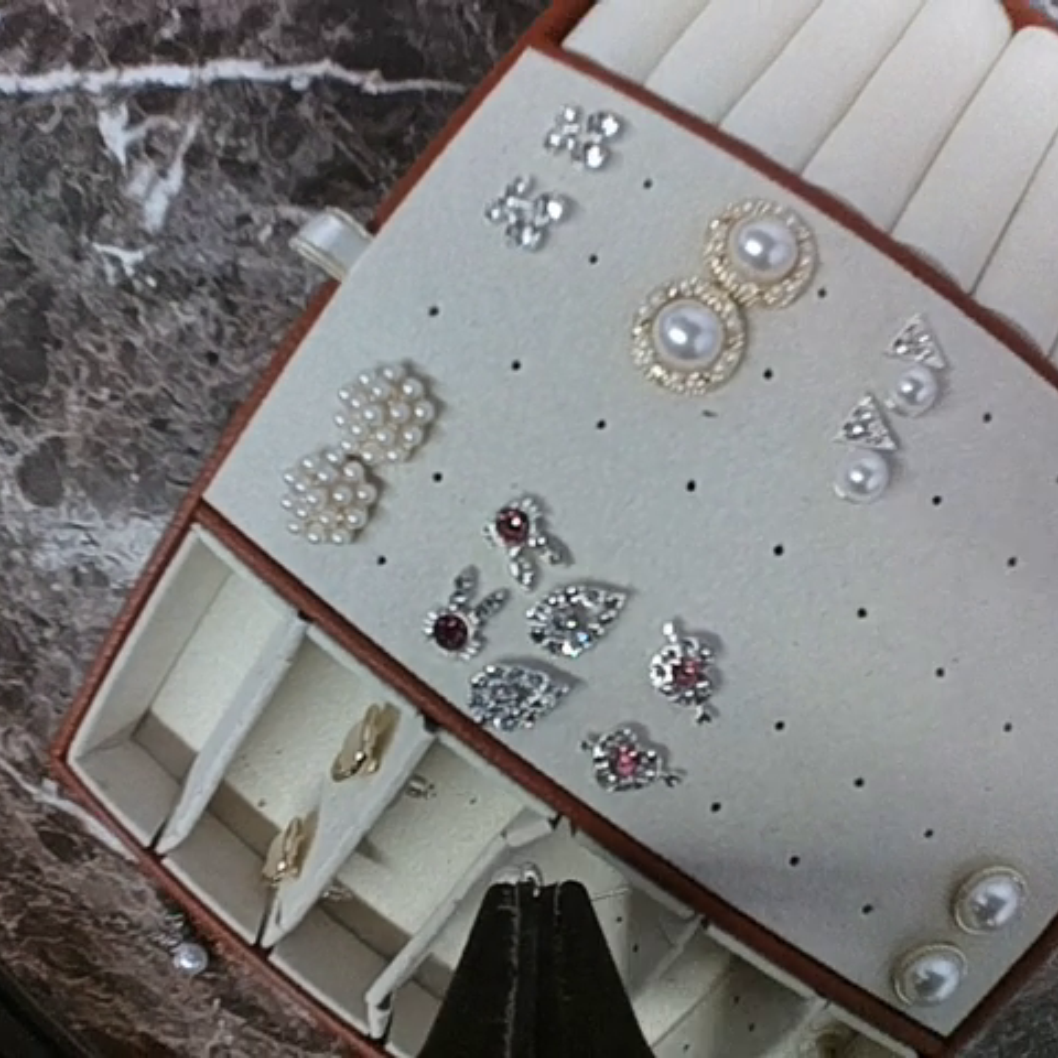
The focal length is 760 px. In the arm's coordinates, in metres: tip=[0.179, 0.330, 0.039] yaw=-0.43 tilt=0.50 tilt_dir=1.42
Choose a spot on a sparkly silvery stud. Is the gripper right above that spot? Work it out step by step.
Sparkly silvery stud: pixel (624, 761)
Spot straight below the gripper: (549, 874)
Offset right in the image ~ 0.011 m
Offset up in the image ~ 0.021 m
Image right, in the arm's axes = (cos(yaw), sin(yaw)) = (cos(-0.43), sin(-0.43)) = (0.909, -0.417)
Image up, in the arm's axes = (-sin(yaw), cos(yaw)) = (0.417, 0.909)
Move = offset right * image right + offset up * image up = 0.011 * (0.909, -0.417) + 0.021 * (0.417, 0.909) = (0.019, 0.015) m
Target = tip + move = (0.179, 0.330) + (0.019, 0.015) = (0.198, 0.345) m
Distance to move = sqrt(0.019**2 + 0.015**2) = 0.024 m
Lined up (within 0.02 m)? 0.024 >= 0.02, so no
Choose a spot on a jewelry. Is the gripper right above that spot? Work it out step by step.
Jewelry: pixel (569, 618)
Spot straight below the gripper: (549, 874)
Offset right in the image ~ 0.004 m
Offset up in the image ~ 0.041 m
Image right, in the arm's axes = (cos(yaw), sin(yaw)) = (cos(-0.43), sin(-0.43)) = (0.909, -0.417)
Image up, in the arm's axes = (-sin(yaw), cos(yaw)) = (0.417, 0.909)
Move = offset right * image right + offset up * image up = 0.004 * (0.909, -0.417) + 0.041 * (0.417, 0.909) = (0.021, 0.036) m
Target = tip + move = (0.179, 0.330) + (0.021, 0.036) = (0.200, 0.366) m
Distance to move = sqrt(0.021**2 + 0.036**2) = 0.042 m
Lined up (within 0.02 m)? 0.042 >= 0.02, so no
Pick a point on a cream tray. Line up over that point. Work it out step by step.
Cream tray: pixel (977, 666)
Spot straight below the gripper: (549, 874)
Offset right in the image ~ 0.061 m
Offset up in the image ~ 0.032 m
Image right, in the arm's axes = (cos(yaw), sin(yaw)) = (cos(-0.43), sin(-0.43)) = (0.909, -0.417)
Image up, in the arm's axes = (-sin(yaw), cos(yaw)) = (0.417, 0.909)
Move = offset right * image right + offset up * image up = 0.061 * (0.909, -0.417) + 0.032 * (0.417, 0.909) = (0.069, 0.004) m
Target = tip + move = (0.179, 0.330) + (0.069, 0.004) = (0.248, 0.334) m
Distance to move = sqrt(0.069**2 + 0.004**2) = 0.069 m
Lined up already (within 0.02 m)? 0.069 >= 0.02, so no
